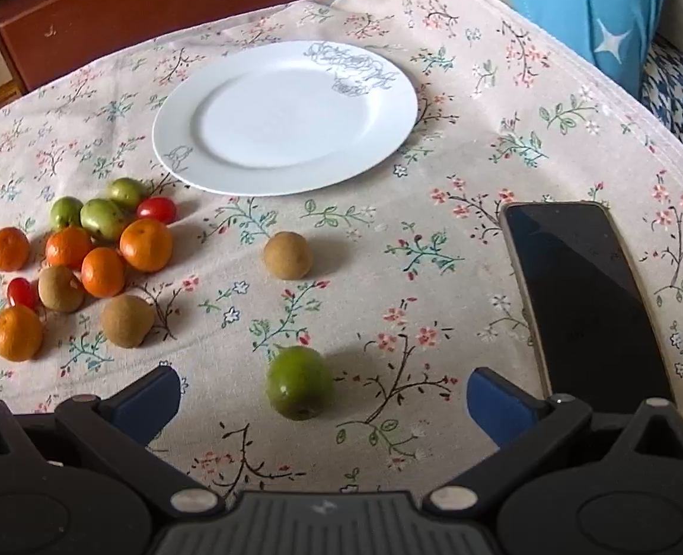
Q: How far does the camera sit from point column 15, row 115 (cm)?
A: 38.0 centimetres
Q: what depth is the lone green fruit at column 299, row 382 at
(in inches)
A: 7.1 inches
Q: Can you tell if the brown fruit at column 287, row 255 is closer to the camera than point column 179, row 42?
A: Yes
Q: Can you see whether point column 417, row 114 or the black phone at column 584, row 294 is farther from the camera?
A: Point column 417, row 114
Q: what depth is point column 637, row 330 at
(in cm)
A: 20.2 centimetres
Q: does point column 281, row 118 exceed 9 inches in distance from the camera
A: Yes
